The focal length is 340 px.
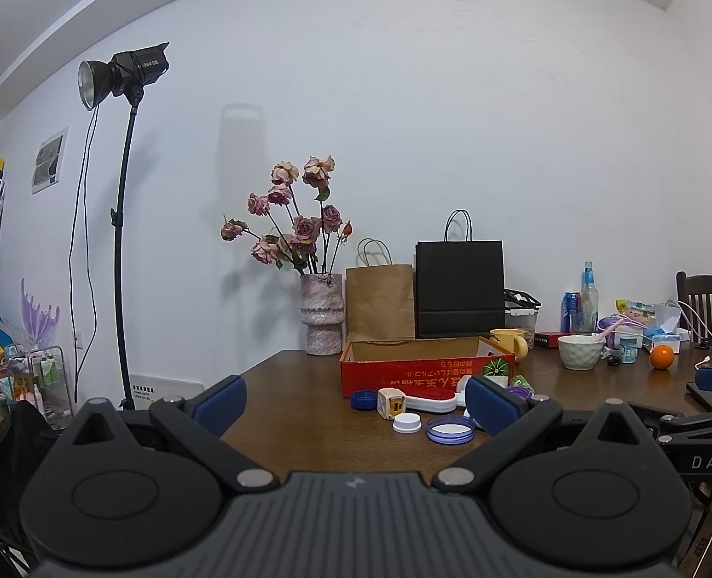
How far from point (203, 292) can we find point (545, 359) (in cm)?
113.2

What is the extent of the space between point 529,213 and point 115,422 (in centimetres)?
117.4

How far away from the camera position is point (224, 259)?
1156mm

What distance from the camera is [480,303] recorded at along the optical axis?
92.9 cm

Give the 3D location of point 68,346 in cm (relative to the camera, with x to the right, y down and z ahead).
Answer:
(-147.4, 28.8, 128.6)

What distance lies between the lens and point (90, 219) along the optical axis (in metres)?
1.253

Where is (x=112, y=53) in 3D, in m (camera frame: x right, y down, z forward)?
(-1.395, -1.359, 1.234)

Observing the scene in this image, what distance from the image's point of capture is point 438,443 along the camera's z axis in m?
0.410

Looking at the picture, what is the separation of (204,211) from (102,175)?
69.4cm

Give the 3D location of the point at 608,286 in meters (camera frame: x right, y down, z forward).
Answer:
(0.887, -0.011, 0.974)

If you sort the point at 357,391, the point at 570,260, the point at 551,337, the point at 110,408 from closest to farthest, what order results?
1. the point at 110,408
2. the point at 357,391
3. the point at 551,337
4. the point at 570,260

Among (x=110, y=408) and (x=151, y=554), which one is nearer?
(x=151, y=554)

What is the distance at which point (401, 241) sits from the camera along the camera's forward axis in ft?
3.521

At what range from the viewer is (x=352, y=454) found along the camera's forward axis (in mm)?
392

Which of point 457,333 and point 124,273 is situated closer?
point 457,333

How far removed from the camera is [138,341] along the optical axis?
3.996 ft

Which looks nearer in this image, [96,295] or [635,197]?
[635,197]

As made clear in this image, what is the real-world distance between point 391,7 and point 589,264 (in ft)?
4.095

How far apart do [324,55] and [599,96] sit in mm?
1107

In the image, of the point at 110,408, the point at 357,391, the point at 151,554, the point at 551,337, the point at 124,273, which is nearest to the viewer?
the point at 151,554

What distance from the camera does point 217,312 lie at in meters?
1.165

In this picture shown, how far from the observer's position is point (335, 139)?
3.595ft

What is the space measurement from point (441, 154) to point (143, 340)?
133.8 cm
